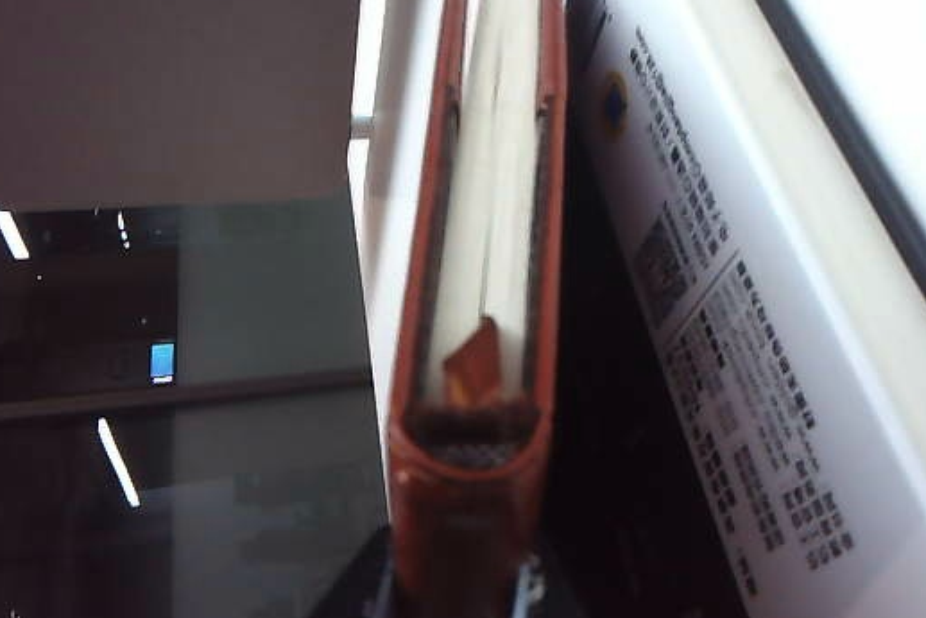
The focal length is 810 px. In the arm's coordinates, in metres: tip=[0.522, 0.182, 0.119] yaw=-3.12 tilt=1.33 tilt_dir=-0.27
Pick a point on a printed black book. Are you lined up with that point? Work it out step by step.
Printed black book: pixel (735, 325)
Going straight down, the gripper lands at: (872, 471)
Gap right in the image ≈ -0.034 m
Gap up in the image ≈ 0.007 m
Image right, in the arm's axes = (cos(yaw), sin(yaw)) = (cos(-3.12), sin(-3.12)) = (-1.000, -0.022)
Image up, in the arm's axes = (-sin(yaw), cos(yaw)) = (0.022, -1.000)
Move = gap right · image right + gap up · image up = -0.034 · (-1.000, -0.022) + 0.007 · (0.022, -1.000) = (0.034, -0.006) m
Target = tip + move = (0.522, 0.182) + (0.034, -0.006) = (0.556, 0.176) m
Distance to move = √(0.034² + (-0.006)²) = 0.035 m
Lined up (within 0.02 m)? 0.035 ≥ 0.02, so no
